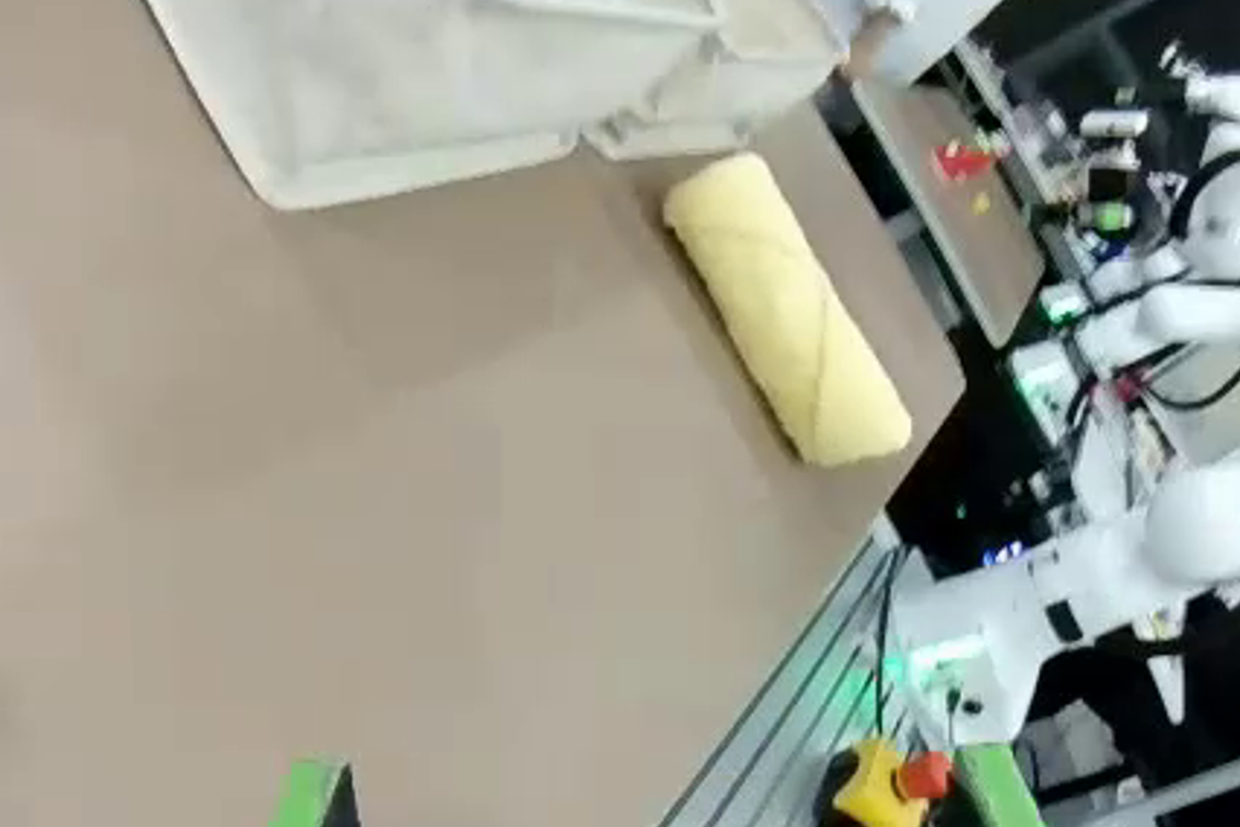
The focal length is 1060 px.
Is the yellow towel @ [787, 313] thinner than 60 mm across?
[A] Yes
[B] No
B
Is the yellow towel @ [787, 313] on the right-hand or left-hand side of the baskets @ [365, 36] in this picture?
[A] left
[B] right
B
The yellow towel @ [787, 313] is staying where it is; to get the baskets @ [365, 36] there, must it go farther from the camera or closer to it?
[A] farther
[B] closer
A
If the robot picked up the baskets @ [365, 36], which way would it have to carry it in the image to reach the yellow towel @ [787, 313], down or up?
[A] up
[B] down
B
